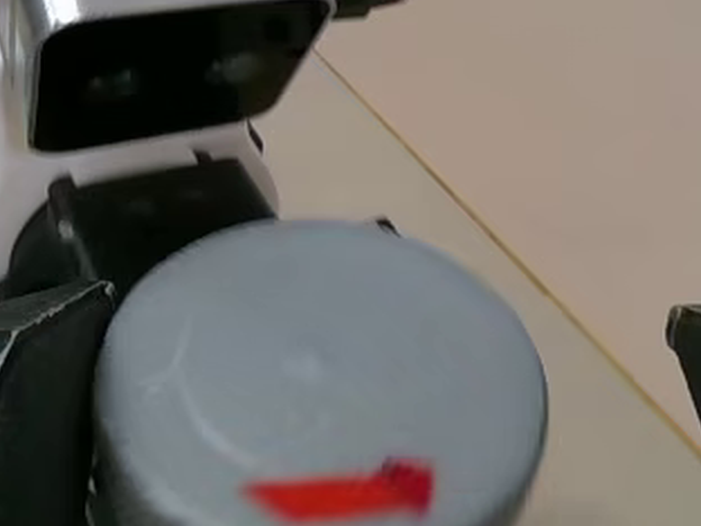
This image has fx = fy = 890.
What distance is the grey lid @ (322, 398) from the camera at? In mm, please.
It's 84 millimetres away.
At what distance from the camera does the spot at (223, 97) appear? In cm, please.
About 14.0 centimetres from the camera.
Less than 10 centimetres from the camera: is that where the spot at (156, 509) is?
yes
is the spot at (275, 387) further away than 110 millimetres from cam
no
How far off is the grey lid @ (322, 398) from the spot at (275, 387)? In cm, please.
Somewhere around 0.5 centimetres.
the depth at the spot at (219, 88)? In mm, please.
It's roughly 137 millimetres from the lens.
